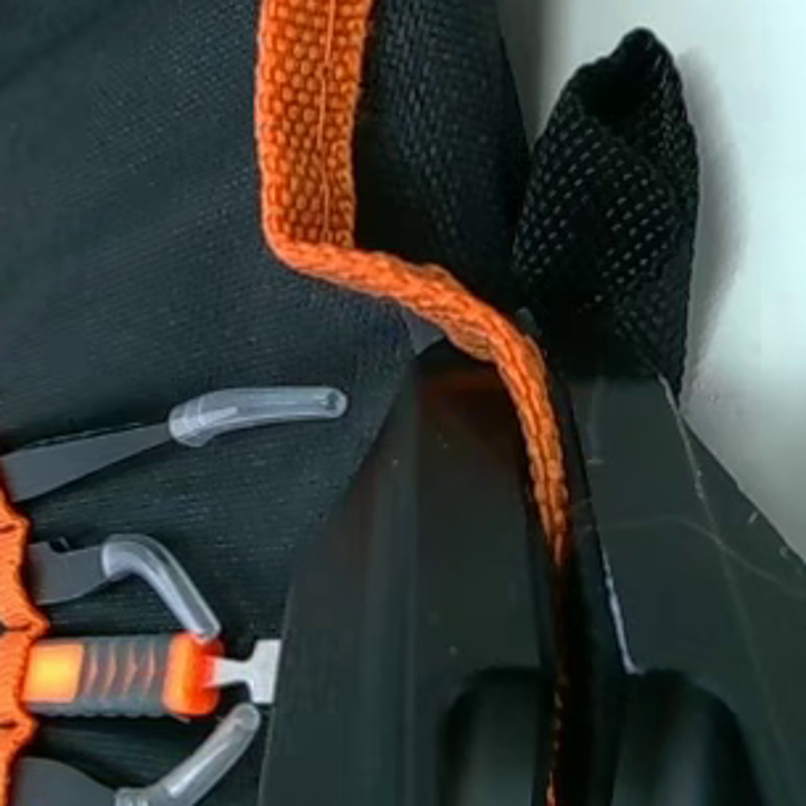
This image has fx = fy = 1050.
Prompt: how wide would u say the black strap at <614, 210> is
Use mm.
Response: Somewhere near 14 mm.

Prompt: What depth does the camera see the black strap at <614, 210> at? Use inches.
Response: Its depth is about 3.4 in.

